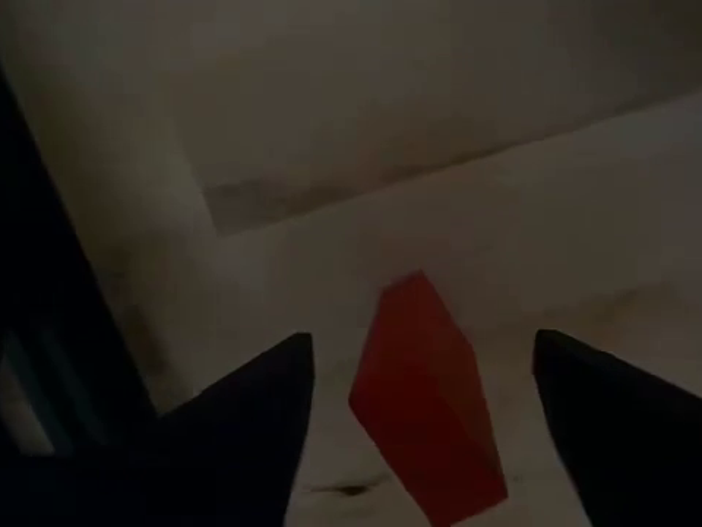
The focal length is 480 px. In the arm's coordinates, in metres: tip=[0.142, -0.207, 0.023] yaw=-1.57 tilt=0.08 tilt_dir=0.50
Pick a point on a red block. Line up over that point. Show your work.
Red block: at (423, 395)
Where the gripper would land: (427, 351)
Gap right in the picture: about -0.002 m
Gap up in the picture: about 0.003 m
Picture right, in the arm's axes = (cos(yaw), sin(yaw)) = (cos(-1.57), sin(-1.57)) = (0.001, -1.000)
Picture up, in the arm's axes = (-sin(yaw), cos(yaw)) = (1.000, 0.001)
Move = gap right * picture right + gap up * picture up = -0.002 * (0.001, -1.000) + 0.003 * (1.000, 0.001) = (0.003, 0.002) m
Target = tip + move = (0.142, -0.207) + (0.003, 0.002) = (0.145, -0.205) m
Length of the move = sqrt(0.003^2 + 0.002^2) = 0.004 m
Lined up before moving (within 0.02 m)? 0.004 < 0.02, so yes
